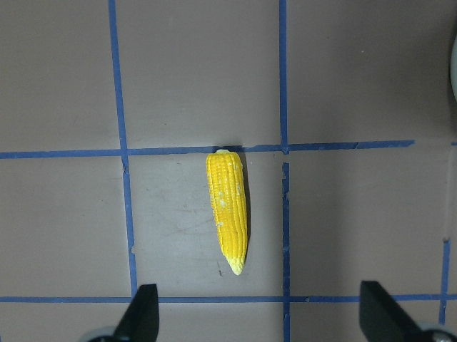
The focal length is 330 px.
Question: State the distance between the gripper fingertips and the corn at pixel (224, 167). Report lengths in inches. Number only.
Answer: 11.6

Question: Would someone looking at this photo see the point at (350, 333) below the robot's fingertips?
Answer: yes

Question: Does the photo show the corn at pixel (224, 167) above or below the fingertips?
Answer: above

